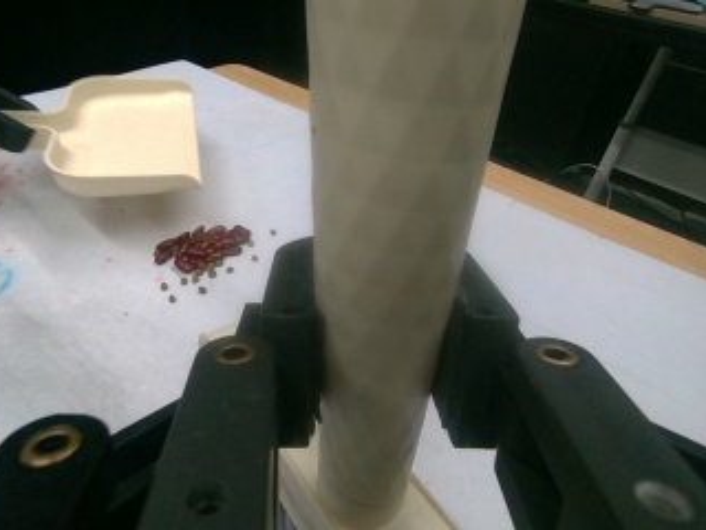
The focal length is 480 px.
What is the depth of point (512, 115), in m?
1.86
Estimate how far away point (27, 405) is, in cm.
25.0
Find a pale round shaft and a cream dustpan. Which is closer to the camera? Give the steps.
Pale round shaft: pixel (411, 56), depth ≈ 5.1 cm
Cream dustpan: pixel (118, 140), depth ≈ 38.2 cm
Compare the depths: 5.1 < 38.2
Answer: pale round shaft
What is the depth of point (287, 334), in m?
0.08
